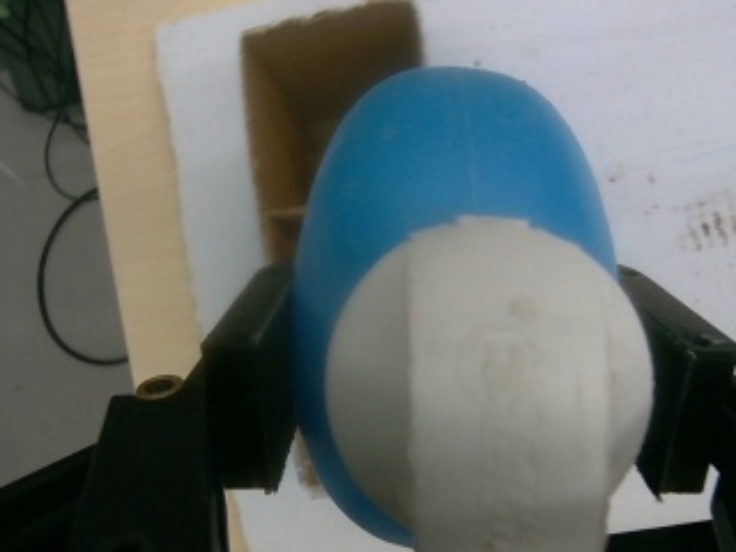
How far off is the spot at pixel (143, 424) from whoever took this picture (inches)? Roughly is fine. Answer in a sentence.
Measured from the camera, the spot at pixel (143, 424) is 3 in away.
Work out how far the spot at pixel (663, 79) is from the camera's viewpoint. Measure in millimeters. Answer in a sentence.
The z-distance from the camera to the spot at pixel (663, 79) is 398 mm.
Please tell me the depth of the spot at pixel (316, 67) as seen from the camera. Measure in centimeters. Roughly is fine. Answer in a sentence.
Seen from the camera, the spot at pixel (316, 67) lies at a depth of 35 cm.
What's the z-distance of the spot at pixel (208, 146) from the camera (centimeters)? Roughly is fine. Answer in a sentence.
The spot at pixel (208, 146) lies at roughly 45 cm from the camera.
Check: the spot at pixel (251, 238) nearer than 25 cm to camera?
no
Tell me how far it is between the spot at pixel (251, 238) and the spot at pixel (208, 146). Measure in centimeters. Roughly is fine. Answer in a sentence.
The real-world distance between the spot at pixel (251, 238) and the spot at pixel (208, 146) is approximately 9 cm.
